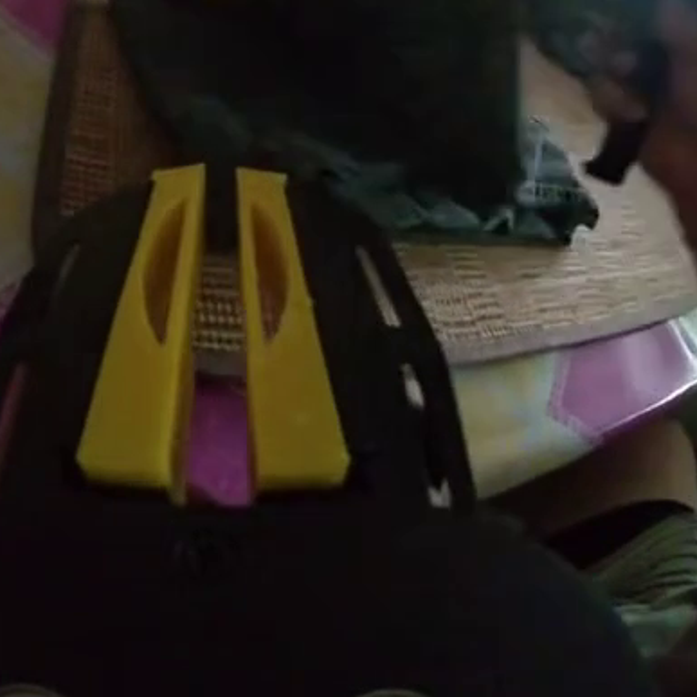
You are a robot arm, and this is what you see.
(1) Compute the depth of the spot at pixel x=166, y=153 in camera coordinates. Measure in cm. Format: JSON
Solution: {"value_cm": 30.5}
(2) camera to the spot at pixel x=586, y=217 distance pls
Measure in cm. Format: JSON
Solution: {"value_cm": 48.5}
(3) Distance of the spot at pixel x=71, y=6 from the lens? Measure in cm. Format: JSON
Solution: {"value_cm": 31.2}
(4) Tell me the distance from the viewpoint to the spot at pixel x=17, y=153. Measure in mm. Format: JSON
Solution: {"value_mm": 257}
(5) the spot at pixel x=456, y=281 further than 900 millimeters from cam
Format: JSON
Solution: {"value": false}
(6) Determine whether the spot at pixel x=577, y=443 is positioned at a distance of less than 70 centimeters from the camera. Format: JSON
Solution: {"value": true}
